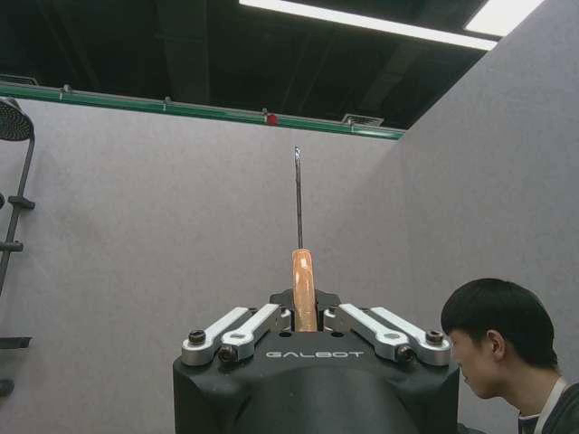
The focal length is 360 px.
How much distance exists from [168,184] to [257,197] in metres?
0.423

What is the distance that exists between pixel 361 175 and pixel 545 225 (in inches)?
37.10

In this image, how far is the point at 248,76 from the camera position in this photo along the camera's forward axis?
4.227m

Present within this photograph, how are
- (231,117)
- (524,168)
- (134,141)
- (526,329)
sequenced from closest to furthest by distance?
(526,329)
(524,168)
(134,141)
(231,117)

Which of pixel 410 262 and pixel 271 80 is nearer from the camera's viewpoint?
pixel 410 262

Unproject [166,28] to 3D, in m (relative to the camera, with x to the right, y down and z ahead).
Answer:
(-1.038, -1.673, 3.065)

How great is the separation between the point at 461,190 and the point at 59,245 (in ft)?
5.645

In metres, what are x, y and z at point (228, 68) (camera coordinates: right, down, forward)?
(-0.662, -1.755, 4.082)

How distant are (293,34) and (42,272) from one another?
3.242 meters

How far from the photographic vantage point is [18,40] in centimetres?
342.1

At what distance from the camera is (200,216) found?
1.655 meters

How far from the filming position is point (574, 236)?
1.010 meters

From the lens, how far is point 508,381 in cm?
72.8

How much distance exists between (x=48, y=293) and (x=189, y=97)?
301.7cm

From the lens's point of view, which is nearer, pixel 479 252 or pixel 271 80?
pixel 479 252

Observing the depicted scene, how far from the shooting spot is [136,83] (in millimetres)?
4280

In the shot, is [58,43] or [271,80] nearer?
[58,43]

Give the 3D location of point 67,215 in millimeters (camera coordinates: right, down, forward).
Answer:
(-951, -17, 1529)

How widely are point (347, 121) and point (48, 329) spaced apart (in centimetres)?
357.7

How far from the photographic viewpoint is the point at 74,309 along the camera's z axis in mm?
1433

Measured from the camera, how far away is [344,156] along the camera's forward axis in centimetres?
192.0

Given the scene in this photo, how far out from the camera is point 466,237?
144.3 centimetres

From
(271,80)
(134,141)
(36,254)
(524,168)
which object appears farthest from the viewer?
(271,80)
